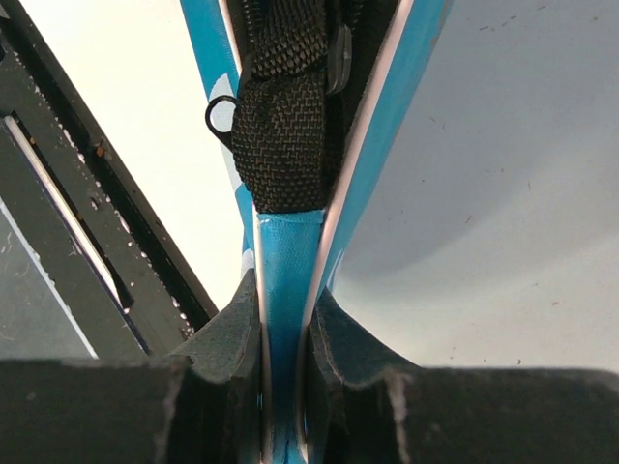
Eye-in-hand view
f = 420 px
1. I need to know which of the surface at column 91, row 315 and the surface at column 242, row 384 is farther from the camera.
surface at column 91, row 315
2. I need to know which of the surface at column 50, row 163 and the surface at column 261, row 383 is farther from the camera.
surface at column 50, row 163
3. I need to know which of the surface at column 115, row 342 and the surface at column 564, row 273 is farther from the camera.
surface at column 115, row 342
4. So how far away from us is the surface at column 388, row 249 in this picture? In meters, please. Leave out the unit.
0.303
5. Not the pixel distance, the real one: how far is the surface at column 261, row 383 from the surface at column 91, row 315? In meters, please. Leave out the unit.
0.375
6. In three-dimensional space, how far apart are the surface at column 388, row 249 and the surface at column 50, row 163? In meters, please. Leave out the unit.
0.335
